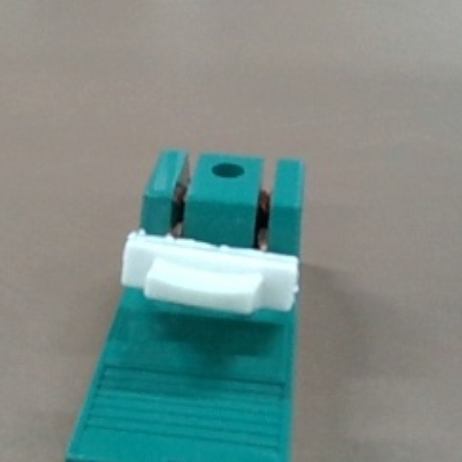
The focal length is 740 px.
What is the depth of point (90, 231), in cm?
26.3
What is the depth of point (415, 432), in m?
0.18
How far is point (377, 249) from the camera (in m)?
0.26
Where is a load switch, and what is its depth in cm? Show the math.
Pixel: (193, 384)
Edge pixels: (100, 353), (295, 367)
Apparent size = sqrt((295 - 100)^2 + (367 - 353)^2) = 196 px
True size ≈ 4.2 cm
Distance from the camera = focal length * true size / apparent size = 740 * 4.2 / 196 = 15.9 cm
